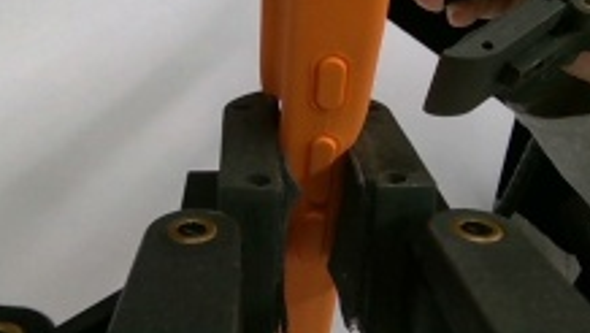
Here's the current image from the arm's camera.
Query: how far is it the point at column 77, row 215 to the case seen at column 315, row 63
Result: I'd say 20.3 cm.
Query: What's the camera's distance to the case seen at column 315, row 63?
Result: That's 8.7 cm.
Query: The point at column 77, row 215 — depth?
Result: Estimated at 26.0 cm.
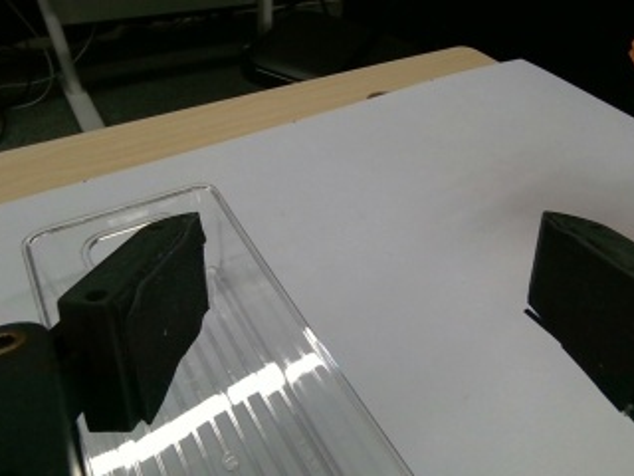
Query: how far is it the point at column 397, row 439 to the tray seen at column 250, row 379
Result: I'd say 9.0 cm.
Query: What's the camera's distance to the tray seen at column 250, row 379?
Result: That's 25.4 cm.
Query: The point at column 397, row 439 — depth?
Result: Estimated at 23.7 cm.
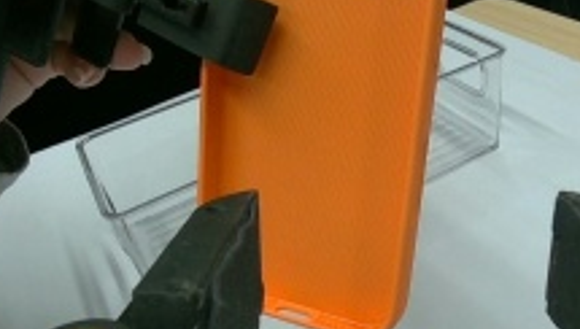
Query: how far is it the case seen at column 327, row 120 to the point at column 438, row 279
Result: I'd say 17.0 cm.
Query: What's the camera's distance to the case seen at column 327, row 120?
Result: That's 17.8 cm.
Query: The point at column 111, row 39 — depth?
Result: Estimated at 22.8 cm.
